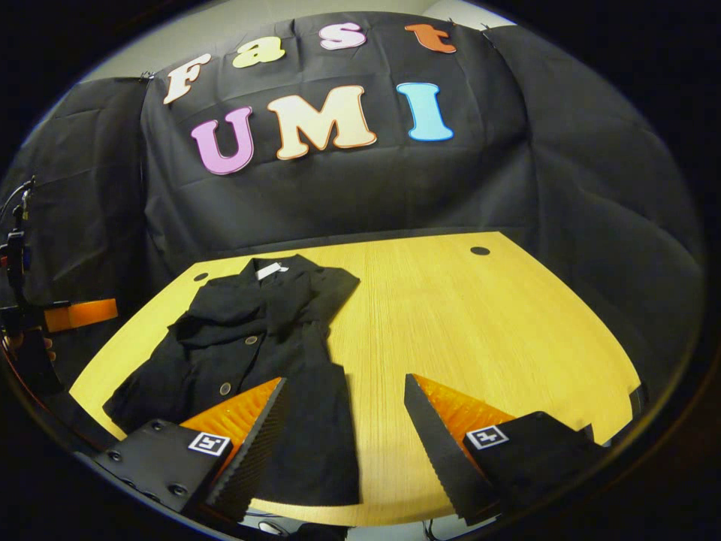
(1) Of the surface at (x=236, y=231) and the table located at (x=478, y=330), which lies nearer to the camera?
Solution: The table located at (x=478, y=330)
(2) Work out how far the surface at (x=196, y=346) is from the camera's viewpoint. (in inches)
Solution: 12.5 in
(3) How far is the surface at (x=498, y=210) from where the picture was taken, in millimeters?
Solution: 867 mm
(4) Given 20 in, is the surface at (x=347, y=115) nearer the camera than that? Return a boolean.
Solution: False
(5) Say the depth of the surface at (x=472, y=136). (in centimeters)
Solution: 73.6 cm
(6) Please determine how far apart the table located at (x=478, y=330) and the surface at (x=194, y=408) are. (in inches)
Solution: 16.5 in
